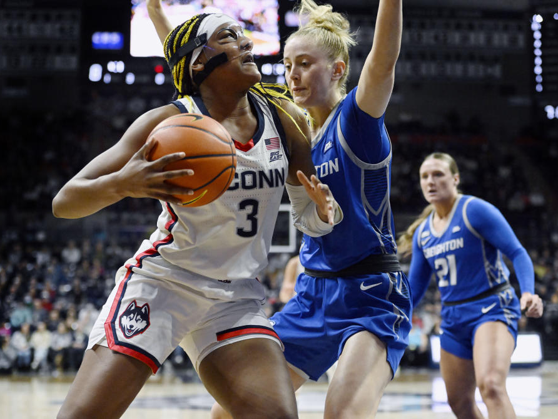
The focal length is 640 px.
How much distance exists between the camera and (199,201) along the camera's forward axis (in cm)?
230

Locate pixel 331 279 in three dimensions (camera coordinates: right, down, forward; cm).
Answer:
(25, 33, 306)

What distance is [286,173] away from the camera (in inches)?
109

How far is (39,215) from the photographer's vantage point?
19.1 meters

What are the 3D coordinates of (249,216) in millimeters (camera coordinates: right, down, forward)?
(-119, 28, 2623)

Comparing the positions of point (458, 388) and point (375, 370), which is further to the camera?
point (458, 388)

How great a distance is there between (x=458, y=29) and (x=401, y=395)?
14.8 m

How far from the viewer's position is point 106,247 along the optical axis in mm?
17705

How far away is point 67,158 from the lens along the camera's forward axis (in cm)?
2135

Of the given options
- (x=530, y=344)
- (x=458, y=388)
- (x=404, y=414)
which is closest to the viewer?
(x=458, y=388)

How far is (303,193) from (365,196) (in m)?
0.30

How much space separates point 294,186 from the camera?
294cm

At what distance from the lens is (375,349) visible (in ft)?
9.28

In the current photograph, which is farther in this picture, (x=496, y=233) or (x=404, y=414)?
(x=404, y=414)

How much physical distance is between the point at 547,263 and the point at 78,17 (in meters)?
14.9

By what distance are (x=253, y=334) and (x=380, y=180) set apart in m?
0.95

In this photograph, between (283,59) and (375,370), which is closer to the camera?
(375,370)

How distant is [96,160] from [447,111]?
22.4 meters

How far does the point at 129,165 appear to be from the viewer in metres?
2.15

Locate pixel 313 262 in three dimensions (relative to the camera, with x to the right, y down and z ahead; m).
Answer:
(0.17, 0.26, 3.14)

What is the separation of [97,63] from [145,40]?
5.48 feet

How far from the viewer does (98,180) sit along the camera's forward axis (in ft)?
7.28

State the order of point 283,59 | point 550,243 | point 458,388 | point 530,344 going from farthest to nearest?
point 550,243
point 530,344
point 458,388
point 283,59
